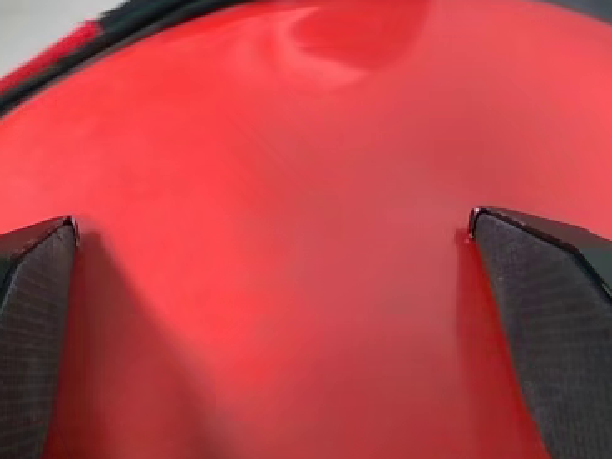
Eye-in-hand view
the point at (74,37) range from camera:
120 millimeters
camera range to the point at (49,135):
107 millimeters
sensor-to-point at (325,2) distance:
127 millimeters
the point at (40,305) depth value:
82 millimeters
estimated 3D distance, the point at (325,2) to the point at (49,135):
59 millimeters
